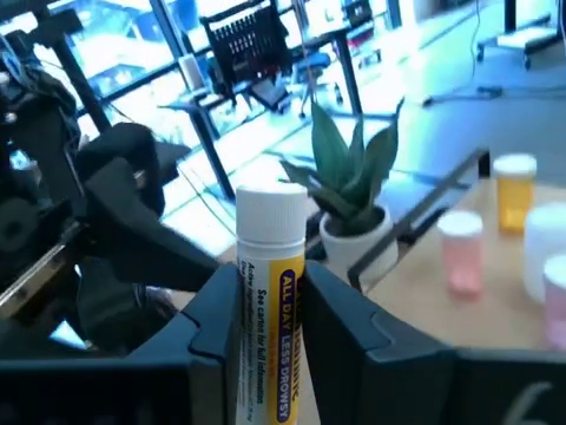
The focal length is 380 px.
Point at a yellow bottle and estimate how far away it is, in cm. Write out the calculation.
Pixel: (515, 165)
Endpoints: (497, 193), (533, 193)
Span in pixels = 533 − 497 = 36 px
Physical span ≈ 2.7 cm
Depth = focal length × physical span / span in pixels = 380 × 2.7 / 36 = 28.5 cm
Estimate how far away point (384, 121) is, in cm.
299.8
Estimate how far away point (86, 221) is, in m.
0.170
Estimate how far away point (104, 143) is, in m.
0.202
